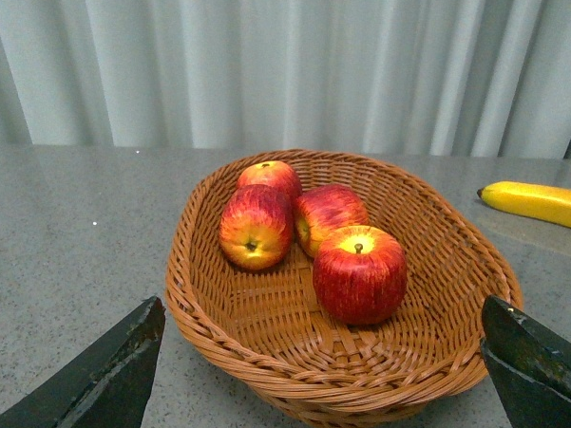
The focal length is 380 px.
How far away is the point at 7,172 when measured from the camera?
56.2 centimetres

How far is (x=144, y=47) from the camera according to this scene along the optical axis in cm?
61.9

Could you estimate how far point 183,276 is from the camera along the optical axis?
23.3 cm

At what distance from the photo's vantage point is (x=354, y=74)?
0.635 metres

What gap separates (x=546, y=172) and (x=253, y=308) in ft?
1.849

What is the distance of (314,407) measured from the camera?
18.0 centimetres

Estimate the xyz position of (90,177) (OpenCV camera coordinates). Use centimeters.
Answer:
(-28.3, -5.2, 54.8)

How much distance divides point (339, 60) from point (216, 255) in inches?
17.74

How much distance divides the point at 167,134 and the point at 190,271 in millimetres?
516

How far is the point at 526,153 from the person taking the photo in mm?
678

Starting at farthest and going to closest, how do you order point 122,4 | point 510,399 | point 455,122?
point 455,122 > point 122,4 > point 510,399

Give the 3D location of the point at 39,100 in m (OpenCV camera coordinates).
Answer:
(-0.418, -0.194, 0.640)

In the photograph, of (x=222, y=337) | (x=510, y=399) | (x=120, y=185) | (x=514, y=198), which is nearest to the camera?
(x=510, y=399)

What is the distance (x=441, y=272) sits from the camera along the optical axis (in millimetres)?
305

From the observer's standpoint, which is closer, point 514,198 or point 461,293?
point 461,293

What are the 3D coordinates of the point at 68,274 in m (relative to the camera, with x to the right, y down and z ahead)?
(-0.202, 0.057, 0.348)

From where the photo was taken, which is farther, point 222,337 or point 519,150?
point 519,150

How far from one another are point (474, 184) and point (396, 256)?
37.6 centimetres

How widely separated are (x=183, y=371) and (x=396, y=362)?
14.4cm

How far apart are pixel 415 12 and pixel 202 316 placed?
1.903ft

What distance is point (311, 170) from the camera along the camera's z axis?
0.456 m

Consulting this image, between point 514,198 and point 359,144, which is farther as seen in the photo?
point 359,144

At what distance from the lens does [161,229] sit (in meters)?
0.423
